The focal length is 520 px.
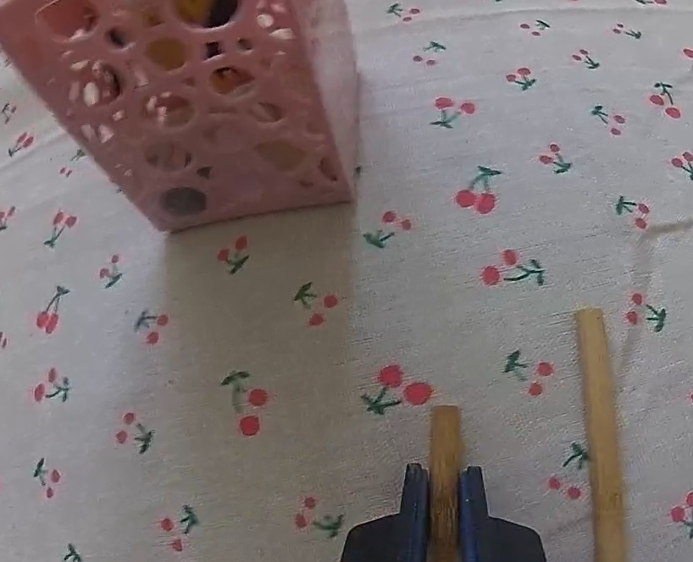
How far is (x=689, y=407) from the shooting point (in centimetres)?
11.5

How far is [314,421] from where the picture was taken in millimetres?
133

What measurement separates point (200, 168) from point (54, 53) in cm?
5.6

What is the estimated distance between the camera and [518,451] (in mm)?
120

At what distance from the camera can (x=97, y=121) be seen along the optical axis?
119 mm

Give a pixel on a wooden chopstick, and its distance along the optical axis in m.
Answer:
(446,433), 0.125 m

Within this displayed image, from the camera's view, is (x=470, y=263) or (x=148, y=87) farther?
(x=470, y=263)

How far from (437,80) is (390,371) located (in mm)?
108

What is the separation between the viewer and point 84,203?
0.185 metres

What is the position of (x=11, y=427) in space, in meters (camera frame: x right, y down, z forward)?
(-0.121, 0.044, 0.152)

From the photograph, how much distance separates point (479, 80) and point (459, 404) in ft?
0.383

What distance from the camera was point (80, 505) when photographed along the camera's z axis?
0.135 metres

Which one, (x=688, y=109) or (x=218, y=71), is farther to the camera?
(x=688, y=109)

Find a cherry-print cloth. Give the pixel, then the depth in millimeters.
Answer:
(616, 101), 164 millimeters

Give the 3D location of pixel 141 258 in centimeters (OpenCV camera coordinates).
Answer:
(-7.0, -0.9, 16.8)

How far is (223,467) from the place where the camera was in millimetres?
133

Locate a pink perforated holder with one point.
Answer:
[208,67]

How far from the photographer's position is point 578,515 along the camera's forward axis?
0.110 m

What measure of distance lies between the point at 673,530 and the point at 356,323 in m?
0.102
